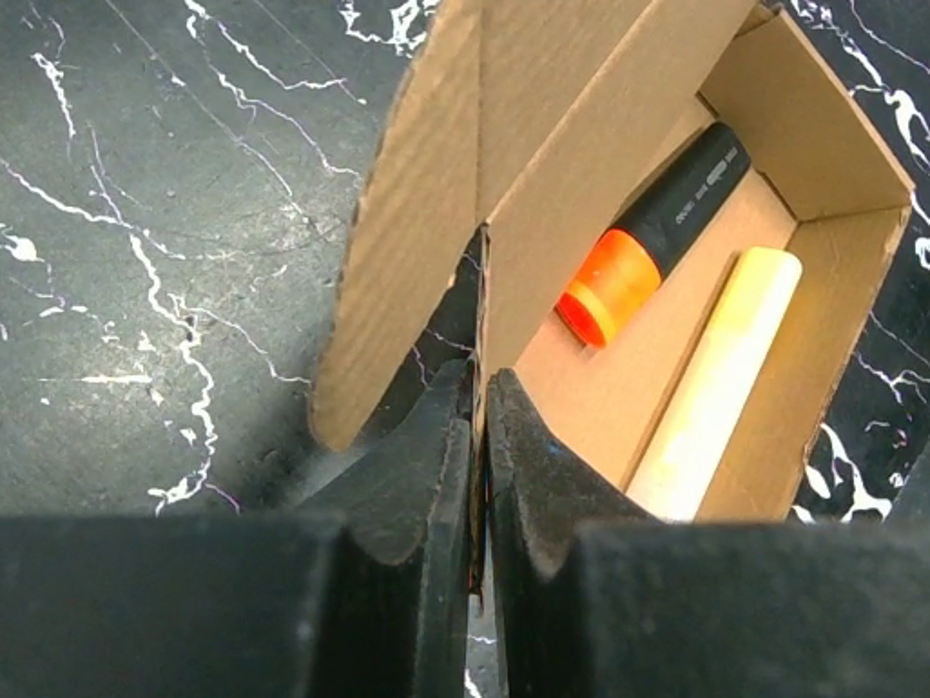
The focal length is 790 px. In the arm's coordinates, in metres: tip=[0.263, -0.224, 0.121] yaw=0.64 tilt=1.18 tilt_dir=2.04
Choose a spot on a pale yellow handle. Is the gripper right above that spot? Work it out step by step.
Pale yellow handle: pixel (678, 465)
Where the gripper would land: (354, 427)
Gap right in the image ≈ 0.104 m
Gap up in the image ≈ -0.011 m
Image right, in the arm's axes = (cos(yaw), sin(yaw)) = (cos(0.64), sin(0.64)) = (0.802, 0.597)
Image up, in the arm's axes = (-sin(yaw), cos(yaw)) = (-0.597, 0.802)
Move = gap right × image right + gap up × image up = 0.104 × (0.802, 0.597) + (-0.011) × (-0.597, 0.802) = (0.090, 0.053) m
New position = tip + move = (0.263, -0.224) + (0.090, 0.053) = (0.353, -0.171) m
Distance to move = √(0.090² + 0.053²) = 0.104 m
Lined up (within 0.02 m)? 0.104 ≥ 0.02, so no
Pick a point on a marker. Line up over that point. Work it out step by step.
Marker: pixel (642, 247)
Where the gripper would land: (354, 427)
Gap right in the image ≈ 0.089 m
Gap up in the image ≈ 0.061 m
Image right, in the arm's axes = (cos(yaw), sin(yaw)) = (cos(0.64), sin(0.64)) = (0.802, 0.597)
Image up, in the arm's axes = (-sin(yaw), cos(yaw)) = (-0.597, 0.802)
Move = gap right × image right + gap up × image up = 0.089 × (0.802, 0.597) + 0.061 × (-0.597, 0.802) = (0.035, 0.102) m
New position = tip + move = (0.263, -0.224) + (0.035, 0.102) = (0.298, -0.122) m
Distance to move = √(0.035² + 0.102²) = 0.108 m
Lined up to begin with (within 0.02 m)? 0.108 ≥ 0.02, so no
